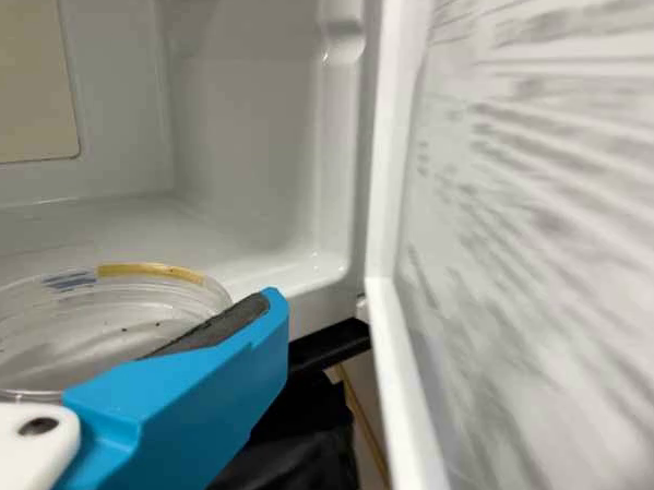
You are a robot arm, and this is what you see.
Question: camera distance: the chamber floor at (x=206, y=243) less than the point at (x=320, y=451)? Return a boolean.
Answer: False

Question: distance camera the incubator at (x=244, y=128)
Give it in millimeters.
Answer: 368 millimeters.

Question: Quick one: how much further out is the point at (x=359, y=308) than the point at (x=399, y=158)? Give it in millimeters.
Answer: 64 millimeters.

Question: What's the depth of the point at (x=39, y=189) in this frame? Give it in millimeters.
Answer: 432 millimeters.

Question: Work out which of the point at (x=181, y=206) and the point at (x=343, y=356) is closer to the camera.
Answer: The point at (x=343, y=356).

